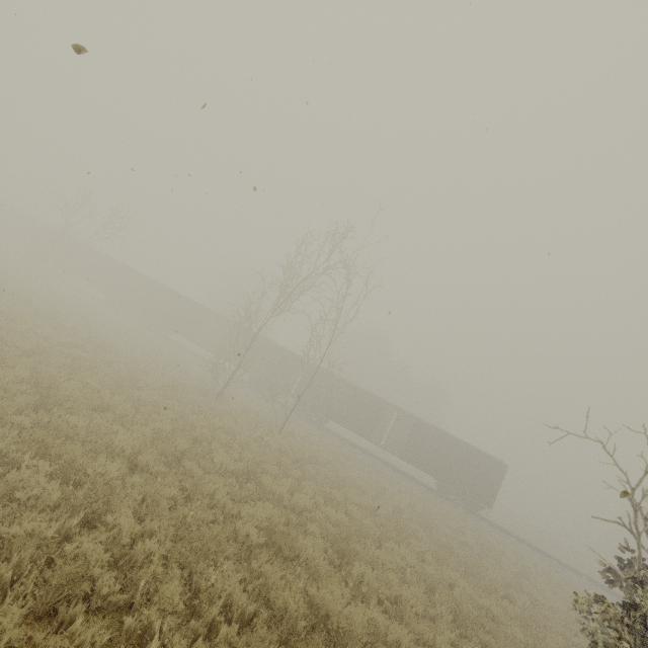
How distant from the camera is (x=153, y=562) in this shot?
14.9 ft

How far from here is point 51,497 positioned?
4.59 meters

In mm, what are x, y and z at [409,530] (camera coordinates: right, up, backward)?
(3262, -7855, -12352)

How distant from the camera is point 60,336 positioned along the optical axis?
13.2m

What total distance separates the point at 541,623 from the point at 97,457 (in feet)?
47.9

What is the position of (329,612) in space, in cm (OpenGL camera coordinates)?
(9, -467, -525)

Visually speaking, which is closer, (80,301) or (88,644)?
(88,644)

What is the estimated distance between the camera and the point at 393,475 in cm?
2634

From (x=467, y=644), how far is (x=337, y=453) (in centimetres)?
1535

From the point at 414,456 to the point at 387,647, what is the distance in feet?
76.4

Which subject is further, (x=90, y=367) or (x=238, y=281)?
(x=238, y=281)

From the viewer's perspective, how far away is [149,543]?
4.58 metres

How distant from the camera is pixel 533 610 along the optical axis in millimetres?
11148

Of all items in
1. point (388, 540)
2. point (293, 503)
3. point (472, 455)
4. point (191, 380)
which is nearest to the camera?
point (293, 503)

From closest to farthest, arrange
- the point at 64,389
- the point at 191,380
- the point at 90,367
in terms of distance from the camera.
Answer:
1. the point at 64,389
2. the point at 90,367
3. the point at 191,380

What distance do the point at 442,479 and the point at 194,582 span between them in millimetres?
26131

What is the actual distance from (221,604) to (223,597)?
8 cm

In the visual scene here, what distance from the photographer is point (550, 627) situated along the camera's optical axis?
34.7ft

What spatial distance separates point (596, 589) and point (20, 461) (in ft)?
111

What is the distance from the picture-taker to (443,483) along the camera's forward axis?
86.7ft

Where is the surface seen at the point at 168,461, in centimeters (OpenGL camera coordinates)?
(-384, -339, -801)

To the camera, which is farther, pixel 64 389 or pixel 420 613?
pixel 64 389
